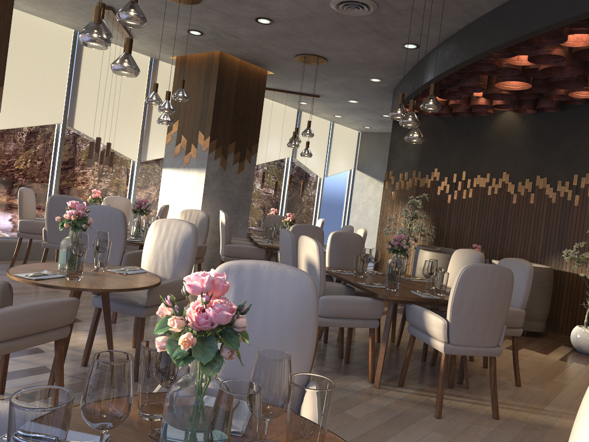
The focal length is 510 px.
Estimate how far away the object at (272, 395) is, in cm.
107.5
